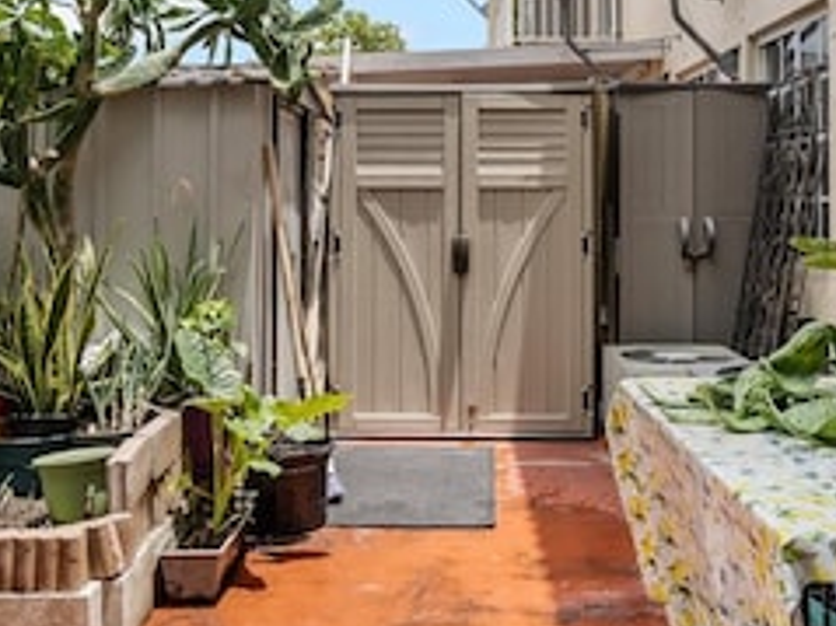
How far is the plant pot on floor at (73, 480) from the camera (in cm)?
383.4
